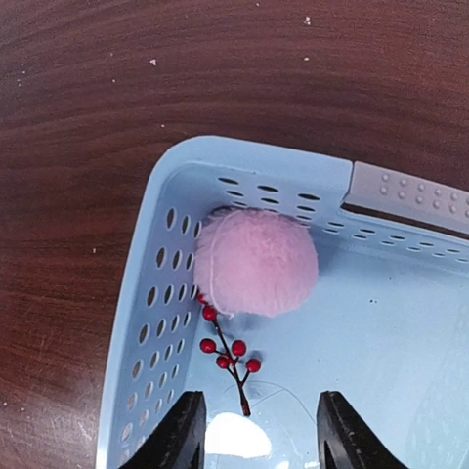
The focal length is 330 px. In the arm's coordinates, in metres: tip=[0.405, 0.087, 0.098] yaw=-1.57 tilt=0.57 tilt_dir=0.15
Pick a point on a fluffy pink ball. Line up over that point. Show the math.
Fluffy pink ball: at (256, 263)
Where the gripper would land: (275, 354)
Offset right in the image ~ -0.004 m
Offset up in the image ~ 0.049 m
Image right, in the arm's axes = (cos(yaw), sin(yaw)) = (cos(-1.57), sin(-1.57)) = (0.001, -1.000)
Image up, in the arm's axes = (-sin(yaw), cos(yaw)) = (1.000, 0.001)
Move = offset right * image right + offset up * image up = -0.004 * (0.001, -1.000) + 0.049 * (1.000, 0.001) = (0.049, 0.004) m
Goal = tip + move = (0.405, 0.087) + (0.049, 0.004) = (0.454, 0.091) m
Length of the move = sqrt(0.049**2 + 0.004**2) = 0.049 m
Lined up to begin with (within 0.02 m)? 0.049 >= 0.02, so no
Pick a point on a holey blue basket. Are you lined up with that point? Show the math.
Holey blue basket: at (434, 326)
Where the gripper would land: (275, 354)
Offset right in the image ~ 0.092 m
Offset up in the image ~ 0.010 m
Image right, in the arm's axes = (cos(yaw), sin(yaw)) = (cos(-1.57), sin(-1.57)) = (0.001, -1.000)
Image up, in the arm's axes = (-sin(yaw), cos(yaw)) = (1.000, 0.001)
Move = offset right * image right + offset up * image up = 0.092 * (0.001, -1.000) + 0.010 * (1.000, 0.001) = (0.010, -0.092) m
Goal = tip + move = (0.405, 0.087) + (0.010, -0.092) = (0.415, -0.005) m
Length of the move = sqrt(0.010**2 + (-0.092)**2) = 0.093 m
Lined up (within 0.02 m)? 0.093 >= 0.02, so no
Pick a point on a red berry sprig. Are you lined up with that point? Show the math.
Red berry sprig: at (228, 359)
Where the gripper would land: (275, 354)
Offset right in the image ~ -0.024 m
Offset up in the image ~ 0.000 m
Image right, in the arm's axes = (cos(yaw), sin(yaw)) = (cos(-1.57), sin(-1.57)) = (0.001, -1.000)
Image up, in the arm's axes = (-sin(yaw), cos(yaw)) = (1.000, 0.001)
Move = offset right * image right + offset up * image up = -0.024 * (0.001, -1.000) + 0.000 * (1.000, 0.001) = (0.000, 0.024) m
Goal = tip + move = (0.405, 0.087) + (0.000, 0.024) = (0.405, 0.111) m
Length of the move = sqrt(0.000**2 + 0.024**2) = 0.024 m
Lined up (within 0.02 m)? 0.024 >= 0.02, so no
